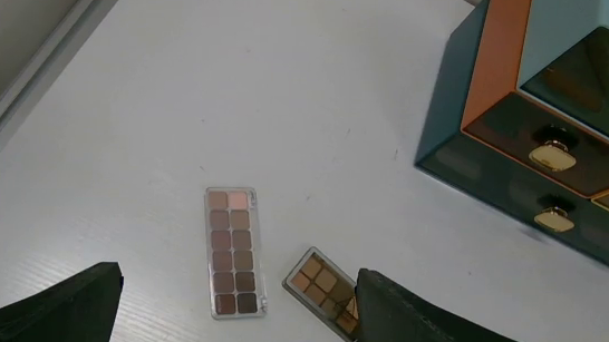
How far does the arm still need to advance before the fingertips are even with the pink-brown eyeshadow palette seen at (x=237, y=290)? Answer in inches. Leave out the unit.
5
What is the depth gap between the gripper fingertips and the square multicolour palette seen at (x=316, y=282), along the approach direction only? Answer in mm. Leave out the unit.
155
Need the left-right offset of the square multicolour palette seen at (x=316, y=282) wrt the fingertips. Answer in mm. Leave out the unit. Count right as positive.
67
